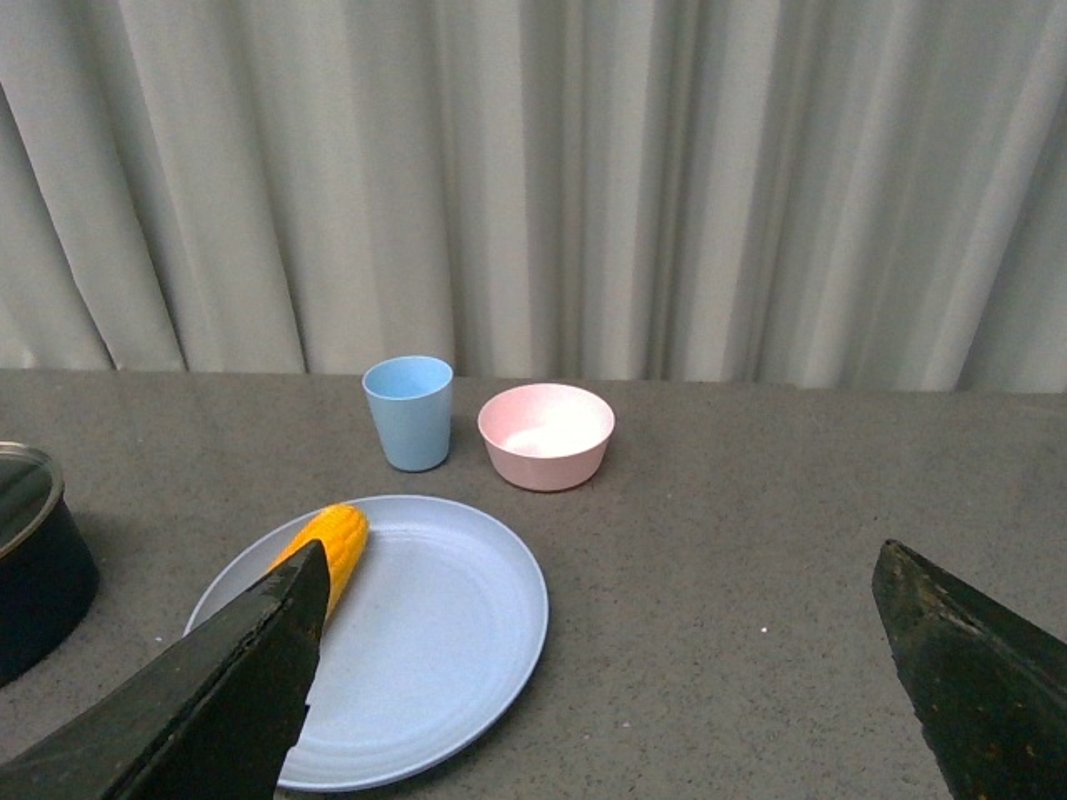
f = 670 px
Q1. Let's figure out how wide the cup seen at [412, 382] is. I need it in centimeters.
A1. about 6.6 centimeters

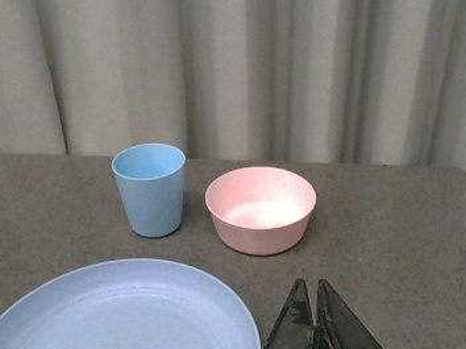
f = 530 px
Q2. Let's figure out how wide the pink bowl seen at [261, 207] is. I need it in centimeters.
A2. about 11.1 centimeters

